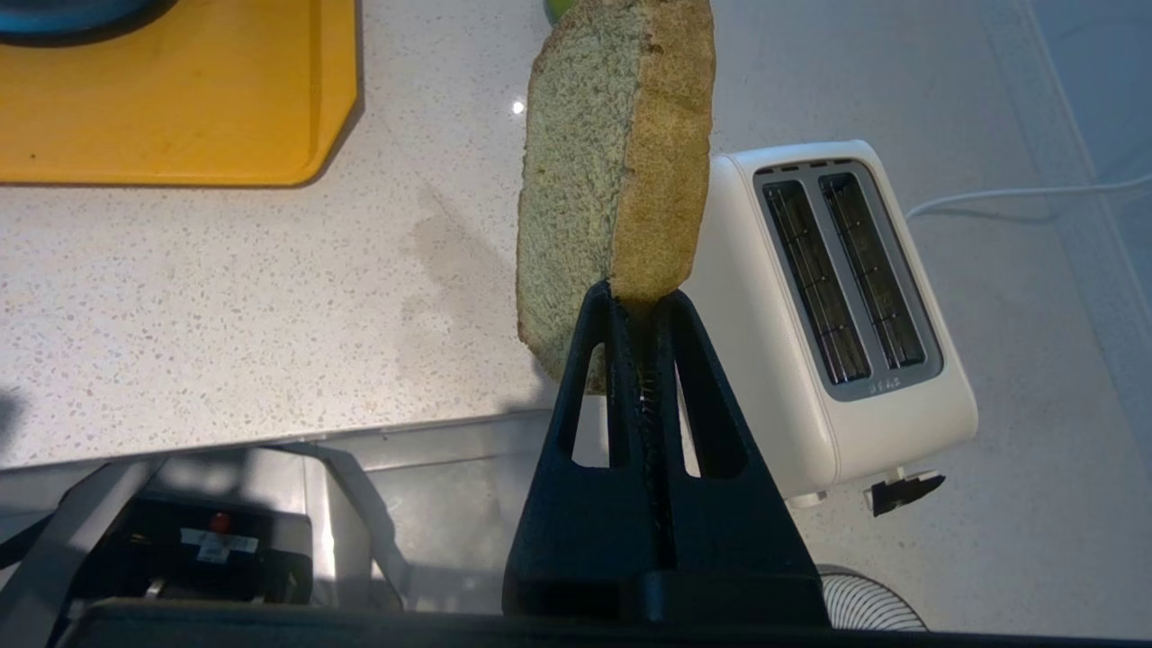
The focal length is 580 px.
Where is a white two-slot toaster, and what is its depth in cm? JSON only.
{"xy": [837, 296], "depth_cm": 33.9}
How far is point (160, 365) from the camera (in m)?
0.395
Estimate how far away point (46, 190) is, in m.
0.408
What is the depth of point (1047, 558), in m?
0.524
